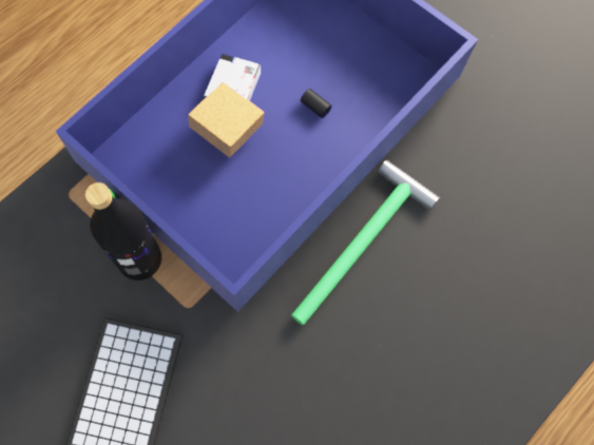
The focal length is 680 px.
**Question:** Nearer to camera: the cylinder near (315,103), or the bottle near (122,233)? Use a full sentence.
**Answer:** Between the cylinder near (315,103) and the bottle near (122,233), the one closer to the camera is the bottle.

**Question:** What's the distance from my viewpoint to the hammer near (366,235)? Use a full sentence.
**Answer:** The depth of the hammer near (366,235) is 1143 mm.

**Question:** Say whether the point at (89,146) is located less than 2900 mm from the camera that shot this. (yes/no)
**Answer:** Yes

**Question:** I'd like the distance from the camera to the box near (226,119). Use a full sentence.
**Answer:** The distance from the camera to the box near (226,119) is 1148 mm.

